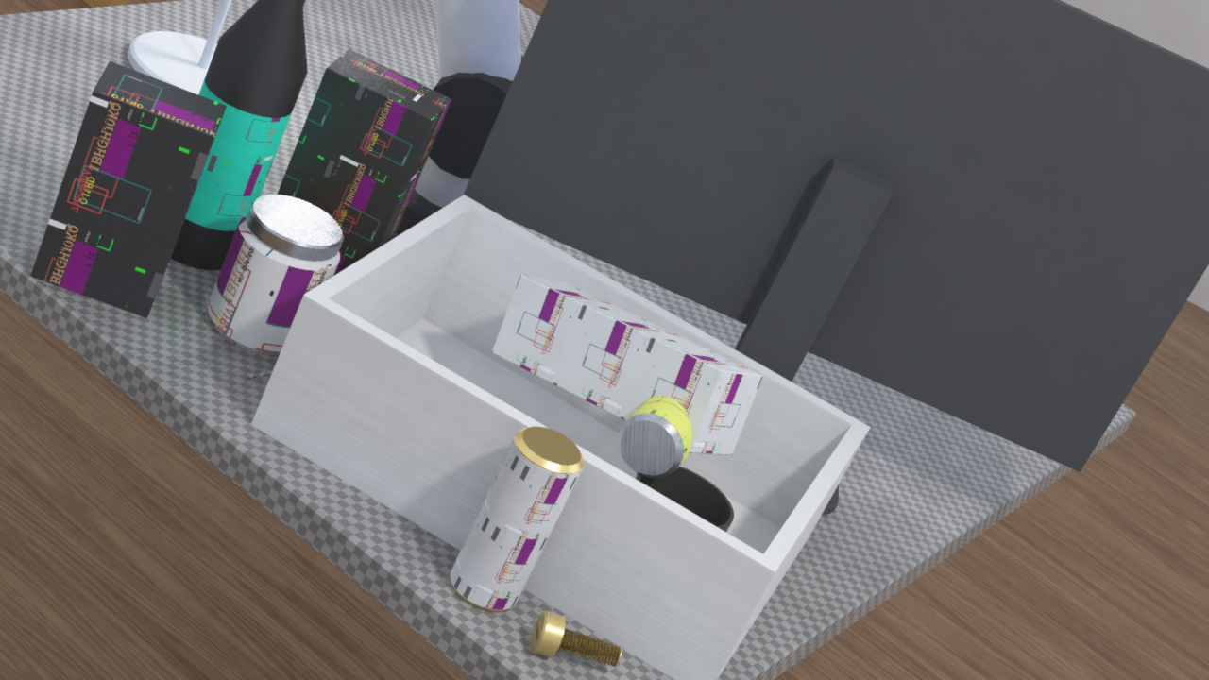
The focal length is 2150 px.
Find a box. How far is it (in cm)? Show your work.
Location: (127, 189)
Endpoints: (86, 296), (165, 82)
Apparent size = sqrt((165 - 86)**2 + (296 - 82)**2) = 228 px
True size ~ 18.0 cm
Depth = focal length * true size / apparent size = 2150 * 18.0 / 228 = 169.7 cm
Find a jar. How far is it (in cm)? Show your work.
Location: (272, 270)
Endpoints: (246, 349), (305, 201)
Apparent size = sqrt((305 - 246)**2 + (349 - 201)**2) = 159 px
True size ~ 12.8 cm
Depth = focal length * true size / apparent size = 2150 * 12.8 / 159 = 173.1 cm
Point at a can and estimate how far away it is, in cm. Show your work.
Location: (516, 518)
Endpoints: (473, 605), (558, 432)
Apparent size = sqrt((558 - 473)**2 + (605 - 432)**2) = 193 px
True size ~ 14.1 cm
Depth = focal length * true size / apparent size = 2150 * 14.1 / 193 = 157.1 cm
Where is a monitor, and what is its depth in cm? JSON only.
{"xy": [879, 188], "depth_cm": 180.4}
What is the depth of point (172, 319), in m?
1.715
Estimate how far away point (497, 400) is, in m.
1.565
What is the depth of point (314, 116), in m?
1.841
